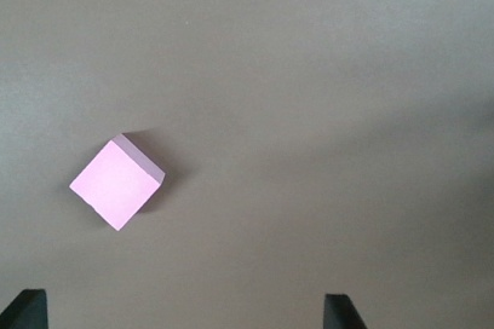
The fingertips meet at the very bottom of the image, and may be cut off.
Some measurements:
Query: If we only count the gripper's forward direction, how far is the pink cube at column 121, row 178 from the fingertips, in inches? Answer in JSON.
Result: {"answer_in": 10.5}
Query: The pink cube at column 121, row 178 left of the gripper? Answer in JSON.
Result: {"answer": true}
